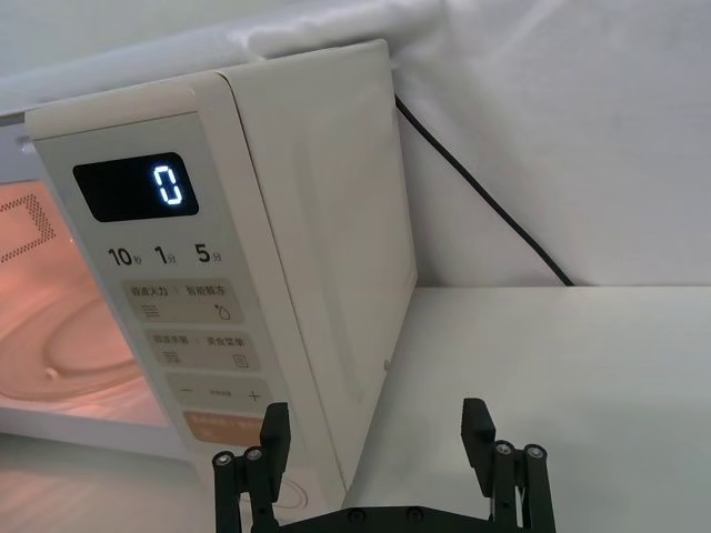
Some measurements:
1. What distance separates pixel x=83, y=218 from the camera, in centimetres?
18.2
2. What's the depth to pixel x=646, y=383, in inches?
12.6
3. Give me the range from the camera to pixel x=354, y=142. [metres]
0.271
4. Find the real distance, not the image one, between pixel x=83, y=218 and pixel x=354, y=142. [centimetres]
15.5
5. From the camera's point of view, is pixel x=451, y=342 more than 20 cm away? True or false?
True
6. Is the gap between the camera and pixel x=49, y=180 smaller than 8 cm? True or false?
False
